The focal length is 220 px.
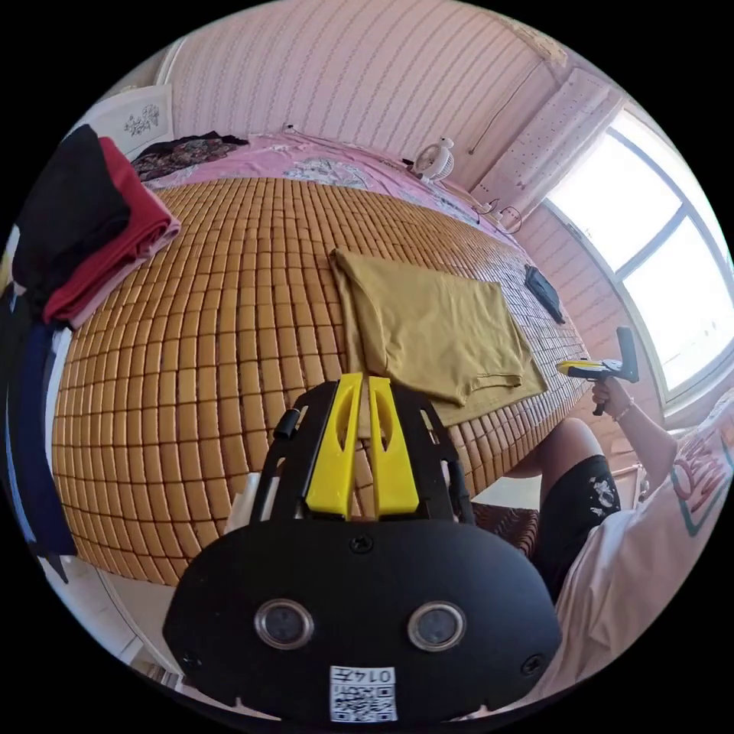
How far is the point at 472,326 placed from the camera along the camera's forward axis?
15.41 inches

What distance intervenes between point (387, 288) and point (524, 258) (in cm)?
114.9

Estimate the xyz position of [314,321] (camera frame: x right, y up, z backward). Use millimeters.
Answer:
(-74, 67, -267)

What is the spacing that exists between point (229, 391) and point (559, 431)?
2.268 feet

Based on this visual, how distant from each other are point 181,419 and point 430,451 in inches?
9.21

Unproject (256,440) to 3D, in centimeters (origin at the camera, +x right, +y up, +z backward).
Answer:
(-11.3, -6.6, -18.8)

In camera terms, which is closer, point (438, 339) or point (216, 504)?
point (216, 504)

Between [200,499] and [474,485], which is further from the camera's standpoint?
[474,485]

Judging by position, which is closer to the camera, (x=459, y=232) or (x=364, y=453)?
(x=364, y=453)

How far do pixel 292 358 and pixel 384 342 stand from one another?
0.413 ft

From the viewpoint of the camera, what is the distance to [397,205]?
21.90 inches

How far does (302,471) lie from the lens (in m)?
0.07

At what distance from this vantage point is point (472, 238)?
26.57 inches

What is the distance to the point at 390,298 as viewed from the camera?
1.109 feet

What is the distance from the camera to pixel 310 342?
9.93 inches

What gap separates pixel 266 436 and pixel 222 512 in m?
0.09

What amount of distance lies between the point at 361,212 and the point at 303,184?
0.21 m

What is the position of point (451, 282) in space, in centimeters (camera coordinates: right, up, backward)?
(17.8, 20.5, -43.8)

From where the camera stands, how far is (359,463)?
218 mm

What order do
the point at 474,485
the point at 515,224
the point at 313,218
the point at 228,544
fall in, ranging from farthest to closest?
the point at 515,224
the point at 313,218
the point at 474,485
the point at 228,544

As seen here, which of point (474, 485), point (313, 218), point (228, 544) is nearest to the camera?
point (228, 544)

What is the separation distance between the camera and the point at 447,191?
3.091 ft

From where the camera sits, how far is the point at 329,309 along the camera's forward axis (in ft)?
0.93
